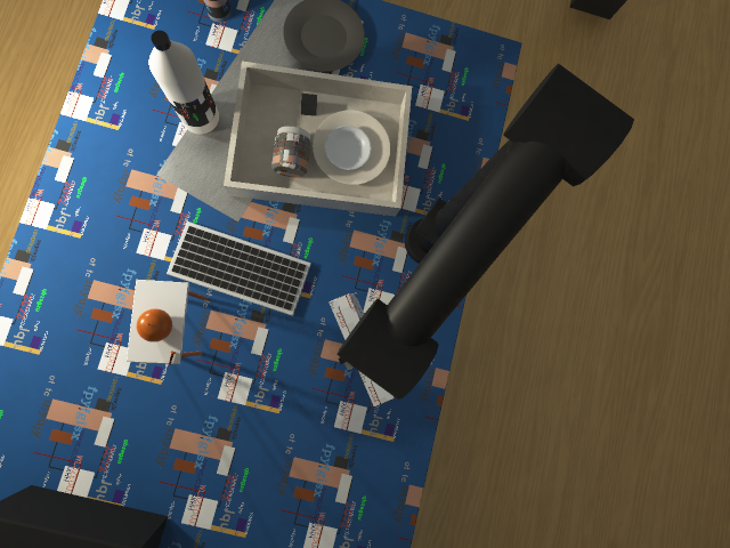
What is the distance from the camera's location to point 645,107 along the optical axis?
2.002 meters

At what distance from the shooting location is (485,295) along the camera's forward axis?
1.831 metres

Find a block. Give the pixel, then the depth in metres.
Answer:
(308, 104), 1.168 metres

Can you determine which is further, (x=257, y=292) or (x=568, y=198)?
(x=568, y=198)

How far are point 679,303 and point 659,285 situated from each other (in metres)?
0.100

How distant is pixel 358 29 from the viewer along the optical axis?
1.235m

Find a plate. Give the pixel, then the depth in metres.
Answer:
(323,34), 1.233 metres

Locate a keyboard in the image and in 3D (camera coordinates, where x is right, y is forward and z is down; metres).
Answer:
[238,268], at (-0.289, 1.123, -0.012)

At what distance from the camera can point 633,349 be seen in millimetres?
1859

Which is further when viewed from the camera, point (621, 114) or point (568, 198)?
point (568, 198)

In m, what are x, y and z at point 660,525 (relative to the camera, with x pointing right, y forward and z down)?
(1.077, 1.781, 0.915)

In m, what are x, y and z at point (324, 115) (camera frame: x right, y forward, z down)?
(-0.100, 1.206, -0.389)

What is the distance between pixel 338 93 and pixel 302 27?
0.648 feet

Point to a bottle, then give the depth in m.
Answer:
[183, 83], 0.952 m

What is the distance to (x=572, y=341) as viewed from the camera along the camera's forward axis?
1.840m

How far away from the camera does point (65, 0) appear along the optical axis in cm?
182.3

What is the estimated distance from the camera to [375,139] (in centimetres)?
120.1

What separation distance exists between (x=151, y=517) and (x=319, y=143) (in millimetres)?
906

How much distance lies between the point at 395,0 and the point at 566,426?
69.66 inches

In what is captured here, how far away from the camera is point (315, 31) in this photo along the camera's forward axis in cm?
123.2

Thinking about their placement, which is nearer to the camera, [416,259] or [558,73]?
[558,73]
